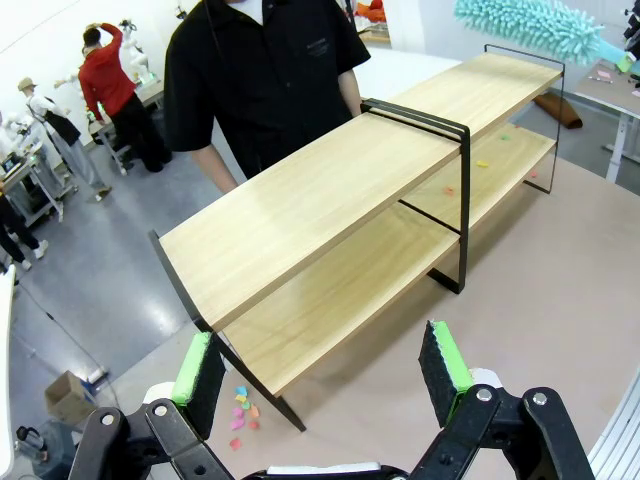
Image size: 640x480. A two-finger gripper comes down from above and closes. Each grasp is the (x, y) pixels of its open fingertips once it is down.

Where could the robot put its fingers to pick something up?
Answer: [[165, 289], [188, 273]]

